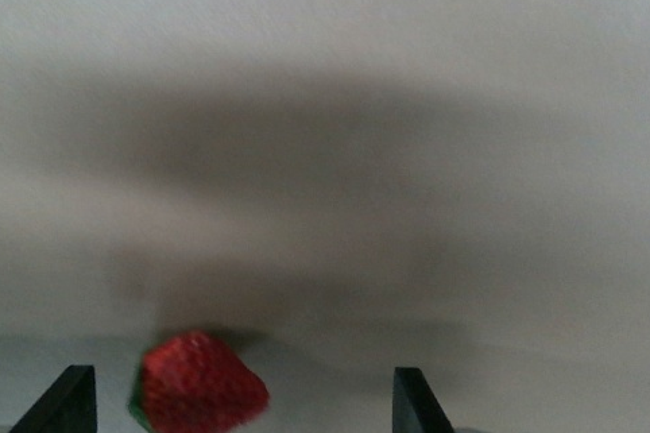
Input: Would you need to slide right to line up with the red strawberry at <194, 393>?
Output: No
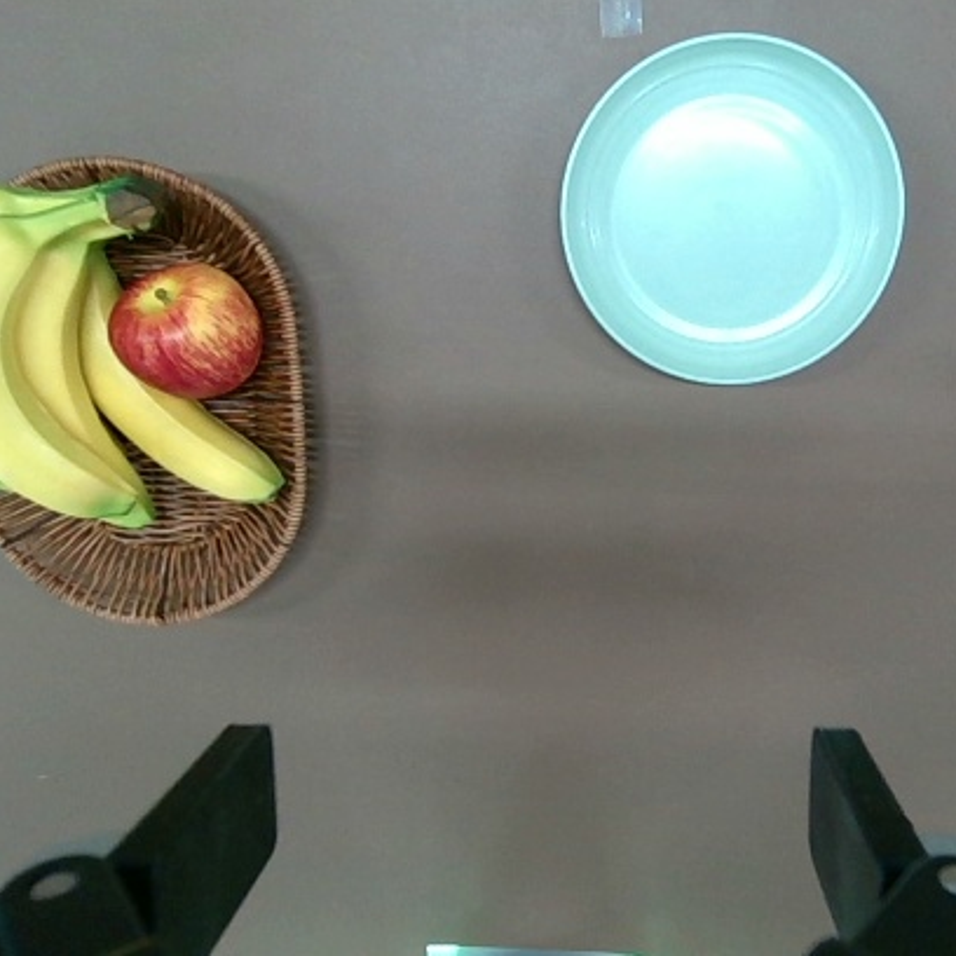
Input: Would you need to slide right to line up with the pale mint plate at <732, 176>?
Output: Yes
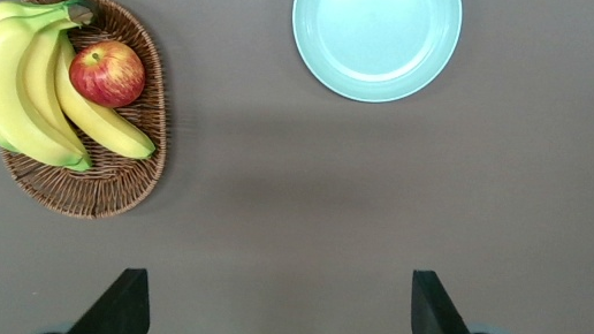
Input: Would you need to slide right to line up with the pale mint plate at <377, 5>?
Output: Yes
